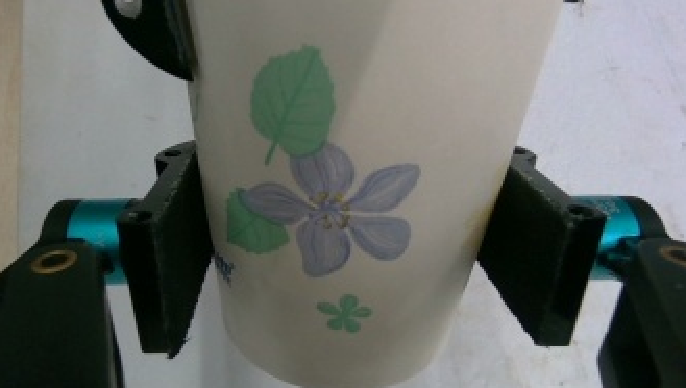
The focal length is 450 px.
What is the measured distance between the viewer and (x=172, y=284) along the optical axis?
0.078 metres

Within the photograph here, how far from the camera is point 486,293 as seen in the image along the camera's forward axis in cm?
17.6

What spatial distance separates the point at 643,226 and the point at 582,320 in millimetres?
116

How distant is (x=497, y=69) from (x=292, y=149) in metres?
0.032

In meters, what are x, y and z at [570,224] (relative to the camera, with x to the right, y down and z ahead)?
(0.037, 0.005, 0.076)

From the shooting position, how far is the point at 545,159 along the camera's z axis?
20.4cm

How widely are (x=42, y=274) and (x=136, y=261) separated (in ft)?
0.046

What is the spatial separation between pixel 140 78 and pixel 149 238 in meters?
0.118

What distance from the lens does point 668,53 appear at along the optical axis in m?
0.246

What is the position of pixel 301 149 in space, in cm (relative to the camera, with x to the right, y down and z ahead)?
(-0.7, -0.7, 6.9)

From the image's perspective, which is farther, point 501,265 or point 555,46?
point 555,46

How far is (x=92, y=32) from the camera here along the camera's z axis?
168 mm

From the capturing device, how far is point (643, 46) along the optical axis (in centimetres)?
24.3

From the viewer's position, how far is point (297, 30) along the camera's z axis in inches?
2.34

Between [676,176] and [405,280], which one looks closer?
[405,280]

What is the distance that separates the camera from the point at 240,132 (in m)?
0.070

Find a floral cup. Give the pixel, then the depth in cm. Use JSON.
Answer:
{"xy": [332, 205], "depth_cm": 7.4}
